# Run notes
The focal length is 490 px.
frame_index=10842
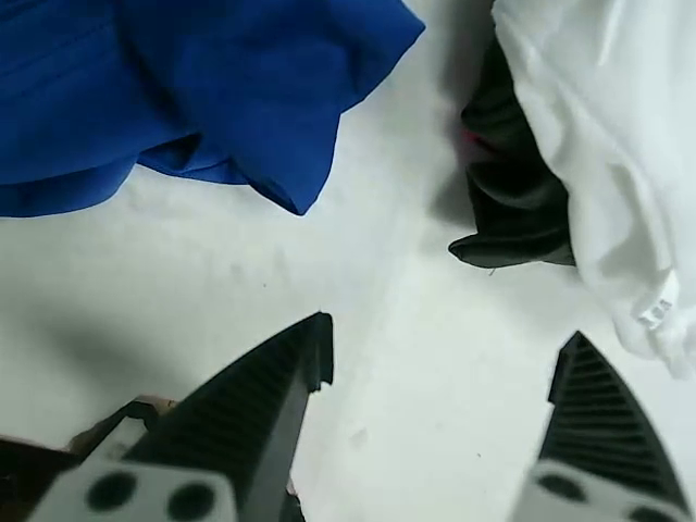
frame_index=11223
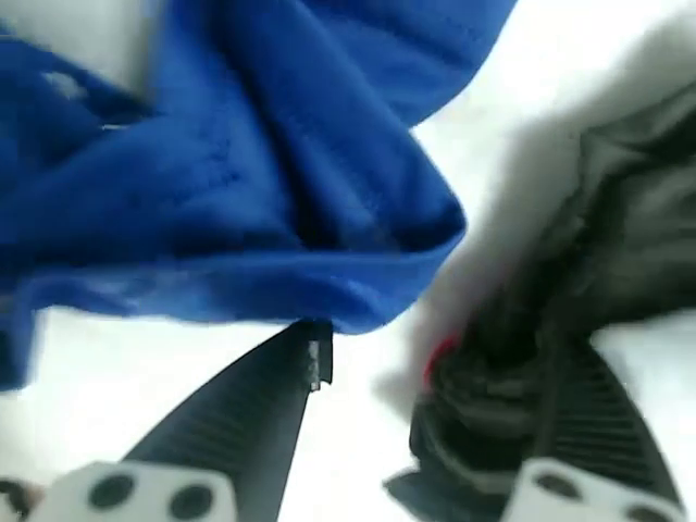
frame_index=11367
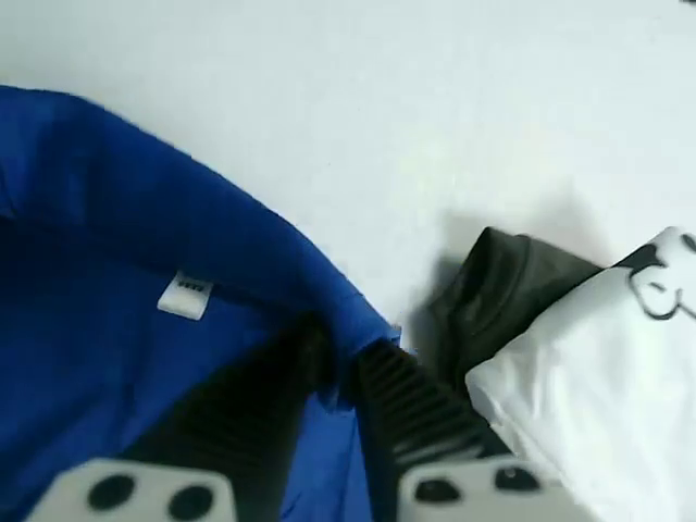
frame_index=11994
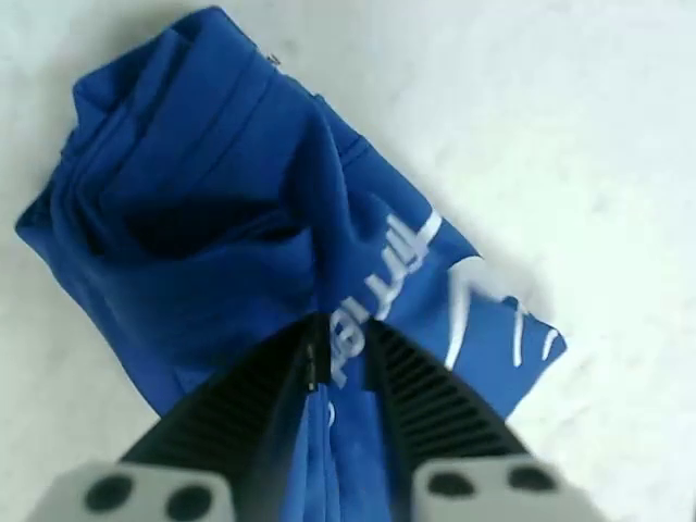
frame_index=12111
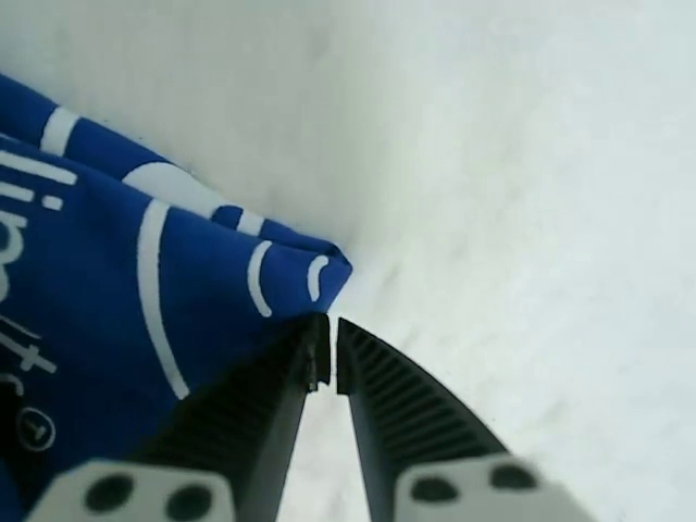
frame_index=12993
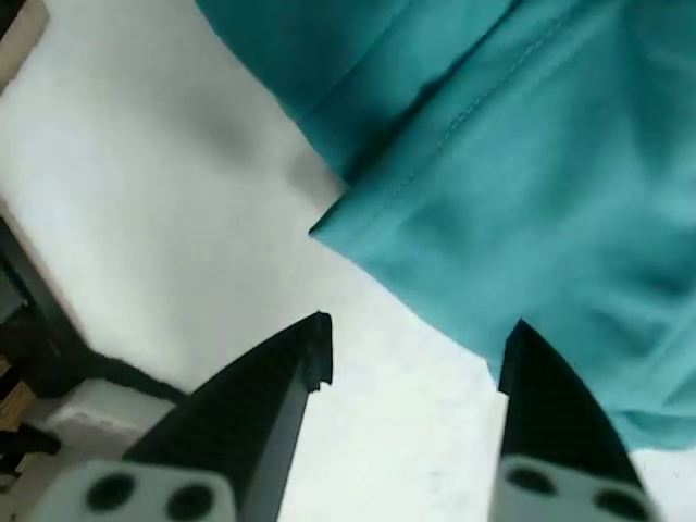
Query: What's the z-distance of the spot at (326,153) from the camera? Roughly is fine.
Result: ~6 in.
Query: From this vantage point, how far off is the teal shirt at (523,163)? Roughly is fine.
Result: ~5 in.
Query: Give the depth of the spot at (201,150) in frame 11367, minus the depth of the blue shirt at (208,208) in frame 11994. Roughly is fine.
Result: 5 in.
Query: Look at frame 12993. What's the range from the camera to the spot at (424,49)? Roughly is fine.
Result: ~5 in.
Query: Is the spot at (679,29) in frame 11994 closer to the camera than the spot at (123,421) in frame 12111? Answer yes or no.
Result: No.
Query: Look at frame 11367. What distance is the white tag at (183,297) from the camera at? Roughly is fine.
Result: ~9 in.
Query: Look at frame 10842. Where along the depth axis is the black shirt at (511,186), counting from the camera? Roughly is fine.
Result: ~6 in.
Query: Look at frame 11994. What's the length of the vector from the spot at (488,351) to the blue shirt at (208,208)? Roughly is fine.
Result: ~4 in.
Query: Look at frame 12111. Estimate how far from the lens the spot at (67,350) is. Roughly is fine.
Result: ~5 in.
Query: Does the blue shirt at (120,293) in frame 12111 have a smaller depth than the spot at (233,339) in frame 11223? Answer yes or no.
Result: Yes.
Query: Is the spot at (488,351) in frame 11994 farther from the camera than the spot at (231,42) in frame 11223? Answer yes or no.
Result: Yes.
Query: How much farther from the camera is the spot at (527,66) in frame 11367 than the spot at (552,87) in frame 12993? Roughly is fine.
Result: 7 in.
